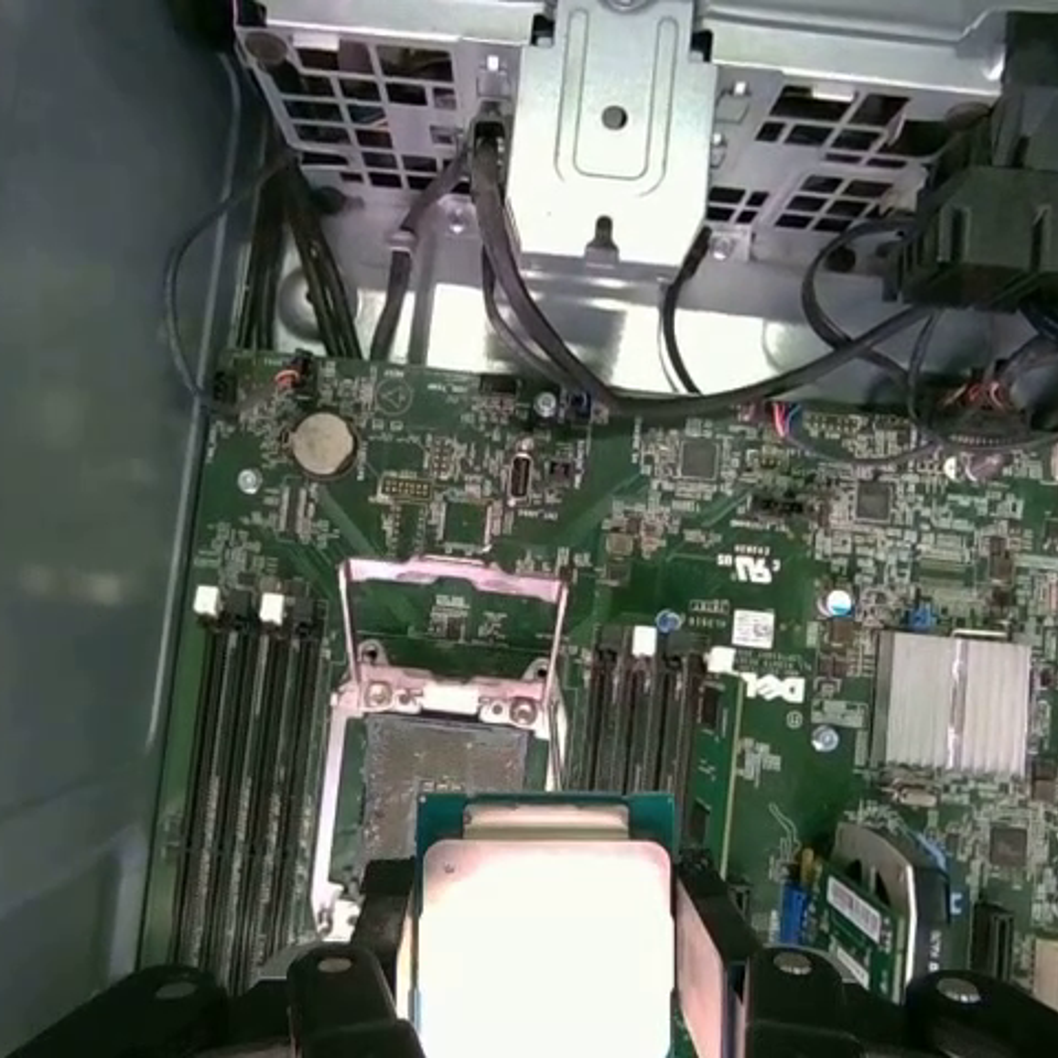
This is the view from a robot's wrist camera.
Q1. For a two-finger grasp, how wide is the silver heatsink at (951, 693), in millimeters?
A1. 46 mm

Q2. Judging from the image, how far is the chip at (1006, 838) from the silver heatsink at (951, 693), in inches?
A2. 2.1 in

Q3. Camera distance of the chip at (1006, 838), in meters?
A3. 0.276 m

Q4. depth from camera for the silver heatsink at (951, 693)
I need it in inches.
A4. 10.6 in

